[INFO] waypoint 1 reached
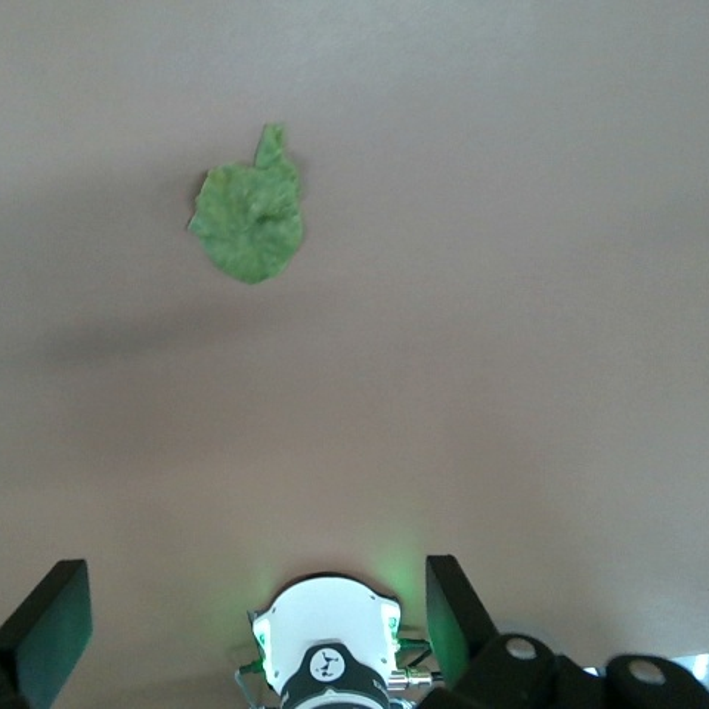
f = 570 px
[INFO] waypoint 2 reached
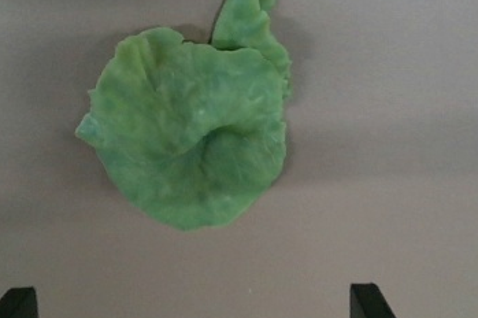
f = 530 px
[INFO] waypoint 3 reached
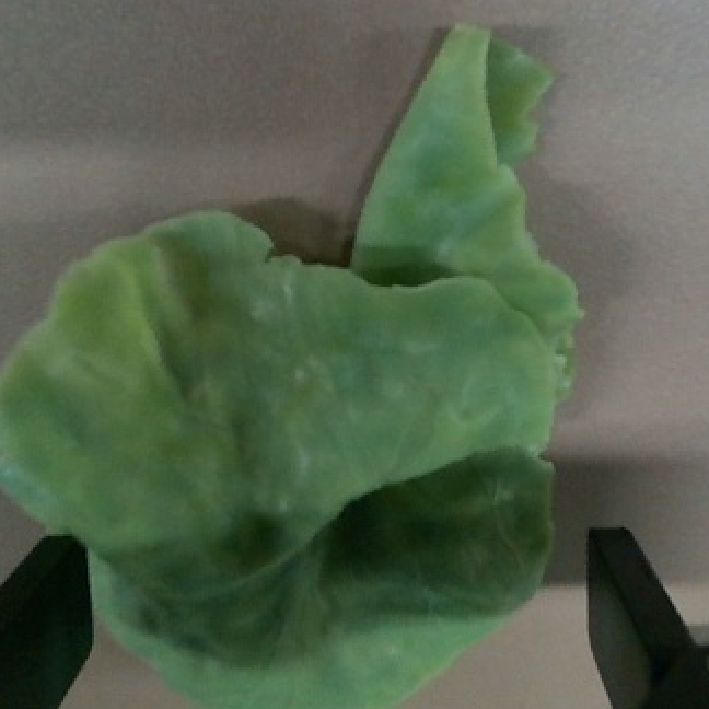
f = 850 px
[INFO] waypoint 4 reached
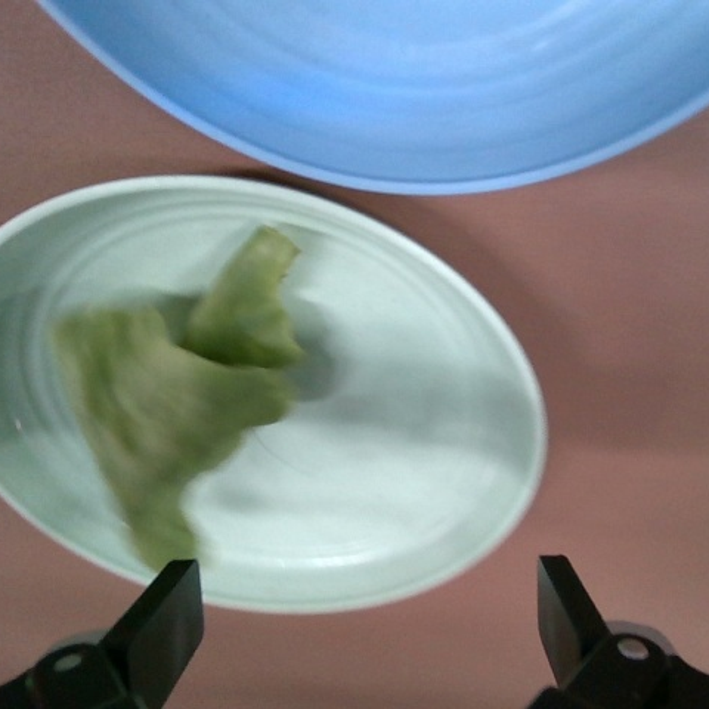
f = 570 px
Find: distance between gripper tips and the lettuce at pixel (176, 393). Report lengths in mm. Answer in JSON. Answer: {"answer_mm": 80}
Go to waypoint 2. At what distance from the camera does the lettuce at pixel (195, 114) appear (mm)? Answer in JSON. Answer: {"answer_mm": 235}
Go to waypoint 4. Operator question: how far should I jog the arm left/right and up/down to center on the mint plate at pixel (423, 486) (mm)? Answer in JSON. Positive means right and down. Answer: {"right_mm": 17, "down_mm": -2}
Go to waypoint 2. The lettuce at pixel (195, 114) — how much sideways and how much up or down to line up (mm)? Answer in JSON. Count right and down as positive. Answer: {"right_mm": -4, "down_mm": -45}
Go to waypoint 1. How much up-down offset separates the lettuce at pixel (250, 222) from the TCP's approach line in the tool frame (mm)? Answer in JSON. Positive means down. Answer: {"down_mm": -137}
